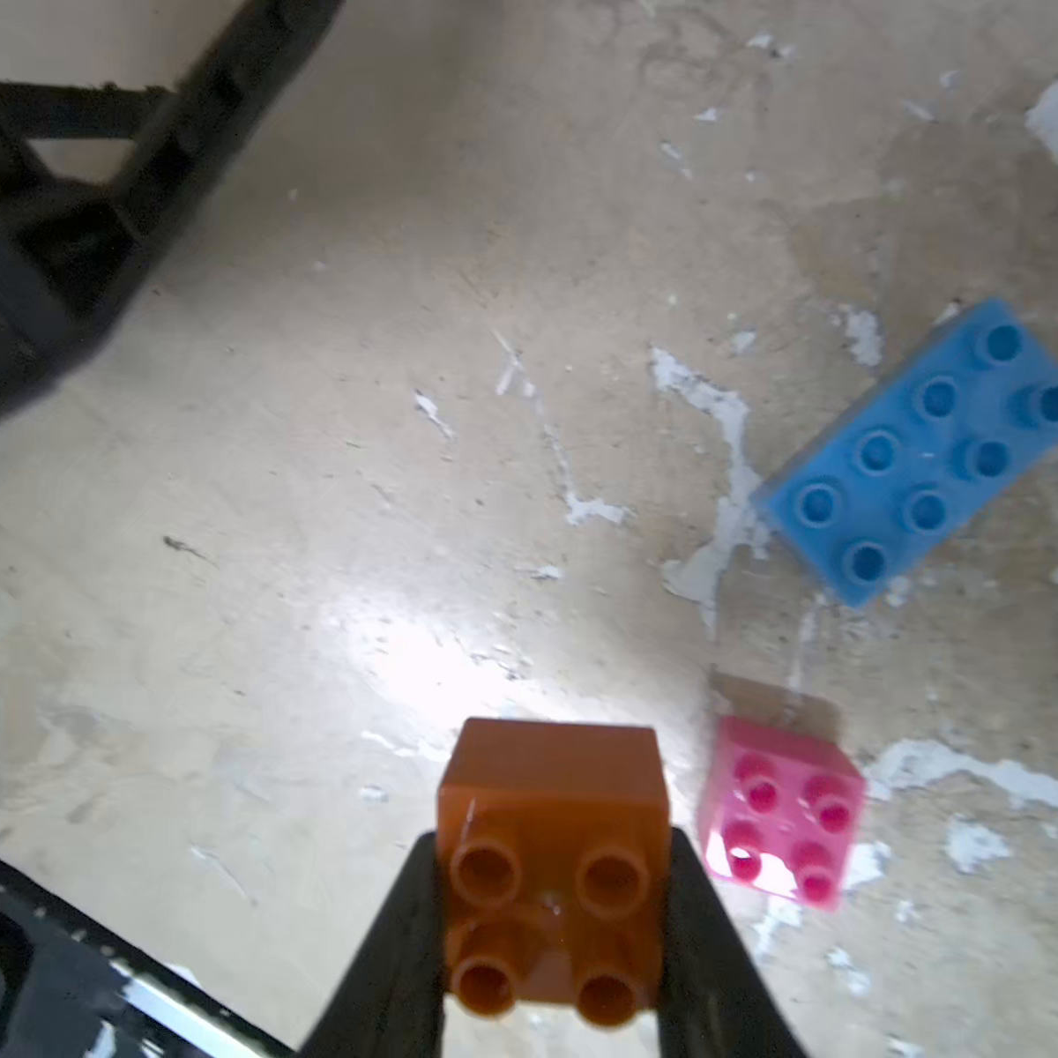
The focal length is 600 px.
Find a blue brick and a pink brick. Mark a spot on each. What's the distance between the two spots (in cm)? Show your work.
Blue brick: pixel (917, 457), depth ≈ 13.3 cm
Pink brick: pixel (782, 795), depth ≈ 13.8 cm
Offset across the image ≈ 7.8 cm
Depth offset = 13.8 - 13.3 = 0.5 cm
Straight-line distance = √(offset across the image² + depth offset²) = √(7.8² + 0.5²) = 7.8 cm
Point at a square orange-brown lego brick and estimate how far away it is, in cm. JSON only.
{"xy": [553, 795], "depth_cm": 7.9}
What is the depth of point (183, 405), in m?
0.178
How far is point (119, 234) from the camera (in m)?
0.073
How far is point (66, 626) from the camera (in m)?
0.189
